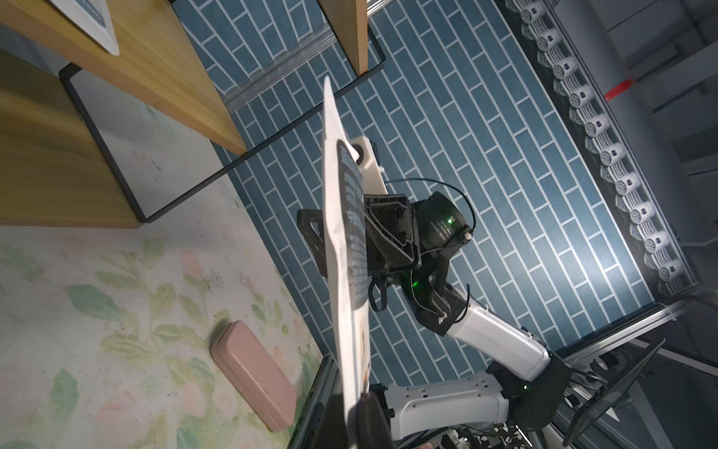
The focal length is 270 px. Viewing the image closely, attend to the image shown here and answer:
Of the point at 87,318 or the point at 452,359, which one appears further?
the point at 452,359

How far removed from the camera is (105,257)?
0.282 meters

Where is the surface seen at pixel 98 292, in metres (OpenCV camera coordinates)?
(-0.256, 0.063, 0.255)

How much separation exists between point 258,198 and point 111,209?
457 millimetres

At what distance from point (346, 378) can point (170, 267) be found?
1.258 ft

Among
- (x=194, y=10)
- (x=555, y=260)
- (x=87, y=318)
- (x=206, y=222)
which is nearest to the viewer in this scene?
(x=87, y=318)

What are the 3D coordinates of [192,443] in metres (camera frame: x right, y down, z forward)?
(-0.172, 0.212, 0.261)

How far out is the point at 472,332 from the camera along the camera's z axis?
38.1 centimetres

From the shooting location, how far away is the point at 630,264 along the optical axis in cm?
72.3

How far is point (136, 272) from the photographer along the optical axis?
1.007 ft

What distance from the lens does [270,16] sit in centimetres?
64.7

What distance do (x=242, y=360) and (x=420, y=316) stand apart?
0.248 m

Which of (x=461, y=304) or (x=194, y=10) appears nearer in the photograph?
(x=461, y=304)

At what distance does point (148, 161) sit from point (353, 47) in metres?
0.362

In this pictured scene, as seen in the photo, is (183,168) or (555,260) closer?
(183,168)

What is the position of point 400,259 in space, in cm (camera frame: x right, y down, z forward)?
(3.4, 2.8, 22.3)

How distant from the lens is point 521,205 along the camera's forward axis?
739 millimetres

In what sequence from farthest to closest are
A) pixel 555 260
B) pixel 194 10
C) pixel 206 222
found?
pixel 555 260
pixel 194 10
pixel 206 222

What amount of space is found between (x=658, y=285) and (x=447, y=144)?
63.0 cm

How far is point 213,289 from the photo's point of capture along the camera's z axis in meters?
0.422

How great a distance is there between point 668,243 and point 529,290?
0.329 meters

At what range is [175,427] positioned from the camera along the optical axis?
0.254 metres

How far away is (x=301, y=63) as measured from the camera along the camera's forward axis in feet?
2.518
